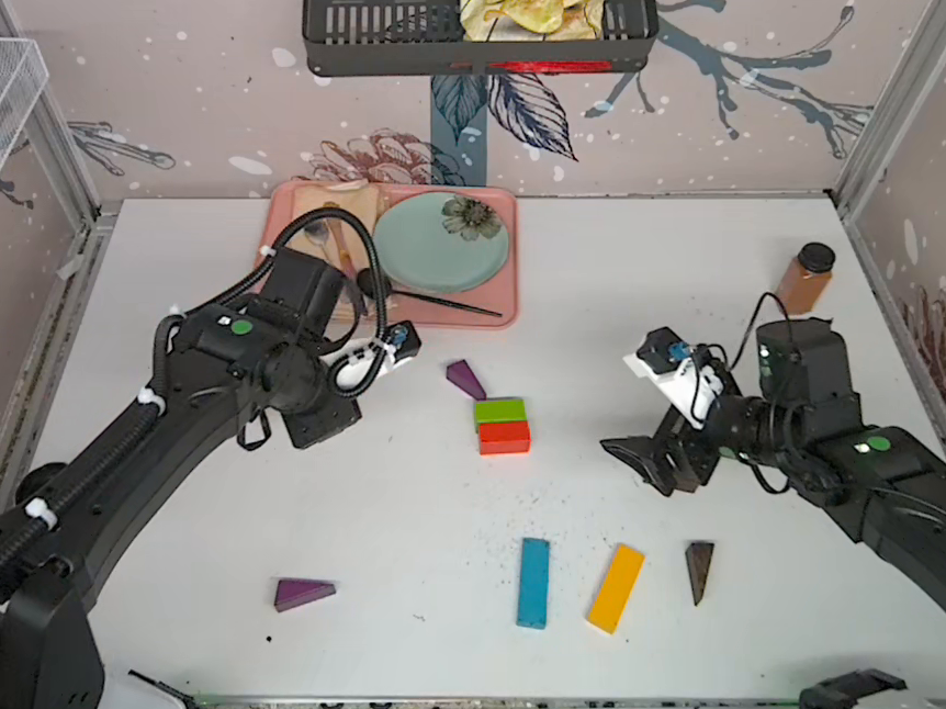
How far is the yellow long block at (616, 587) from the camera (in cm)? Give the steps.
Edge pixels: (600, 629), (633, 545)
Real size ≈ 9.7 cm
Size in pixels = √((633 − 600)² + (629 − 545)²) = 90 px
Focal length ≈ 800 px
Depth = focal length × real size ÷ size in pixels = 800 × 9.7 ÷ 90 = 86.2 cm
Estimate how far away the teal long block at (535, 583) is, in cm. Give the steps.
Edge pixels: (535, 537), (535, 629)
Real size ≈ 9.4 cm
Size in pixels = 629 − 537 = 92 px
Depth = focal length × real size ÷ size in pixels = 800 × 9.4 ÷ 92 = 81.7 cm
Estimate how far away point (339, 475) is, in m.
0.945
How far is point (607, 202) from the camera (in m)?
1.259
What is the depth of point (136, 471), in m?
0.486
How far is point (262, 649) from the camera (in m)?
0.831
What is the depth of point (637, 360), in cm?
70.9
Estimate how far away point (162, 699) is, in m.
0.623
